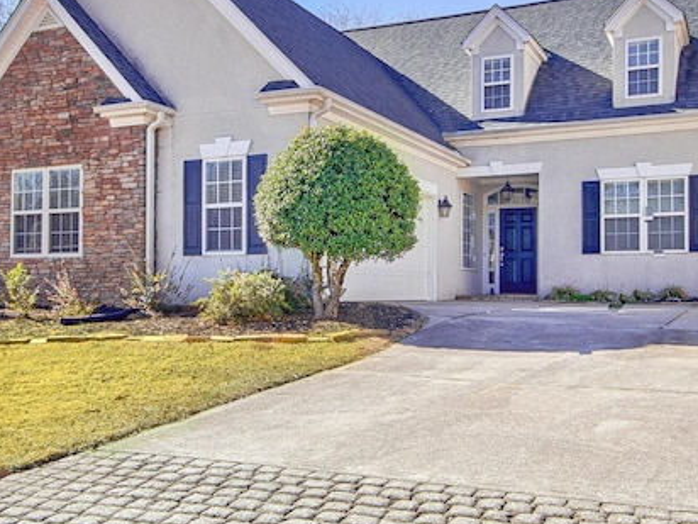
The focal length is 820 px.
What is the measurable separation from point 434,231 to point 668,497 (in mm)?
12328

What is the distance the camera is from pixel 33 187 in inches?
581

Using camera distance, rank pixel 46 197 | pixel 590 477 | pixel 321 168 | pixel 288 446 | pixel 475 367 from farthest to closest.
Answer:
pixel 46 197 → pixel 321 168 → pixel 475 367 → pixel 288 446 → pixel 590 477

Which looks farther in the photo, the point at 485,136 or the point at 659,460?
the point at 485,136

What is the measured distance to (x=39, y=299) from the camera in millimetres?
14412

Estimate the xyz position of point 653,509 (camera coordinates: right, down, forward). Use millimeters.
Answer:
(1549, 1257, 4221)

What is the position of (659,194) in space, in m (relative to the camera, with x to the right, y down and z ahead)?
(6.18, -1.35, 16.24)

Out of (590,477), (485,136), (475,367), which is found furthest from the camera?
(485,136)

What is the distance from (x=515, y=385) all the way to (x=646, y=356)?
209cm

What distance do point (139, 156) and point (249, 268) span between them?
276cm

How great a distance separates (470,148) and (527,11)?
4.81m

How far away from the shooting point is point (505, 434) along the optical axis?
18.6 ft

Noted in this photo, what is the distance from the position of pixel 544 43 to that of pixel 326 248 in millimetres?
10957

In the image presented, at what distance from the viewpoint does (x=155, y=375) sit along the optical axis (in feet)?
26.2

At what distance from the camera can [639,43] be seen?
16.6 m

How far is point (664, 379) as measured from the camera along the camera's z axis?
24.3 feet

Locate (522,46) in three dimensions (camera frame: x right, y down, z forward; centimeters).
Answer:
(375, -465, 1750)

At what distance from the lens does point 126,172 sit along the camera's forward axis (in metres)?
13.8

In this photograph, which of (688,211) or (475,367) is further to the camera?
(688,211)

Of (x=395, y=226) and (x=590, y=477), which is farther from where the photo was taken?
(x=395, y=226)

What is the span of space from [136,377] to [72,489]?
312 cm

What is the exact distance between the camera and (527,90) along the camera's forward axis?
17788mm

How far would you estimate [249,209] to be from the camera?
13156mm
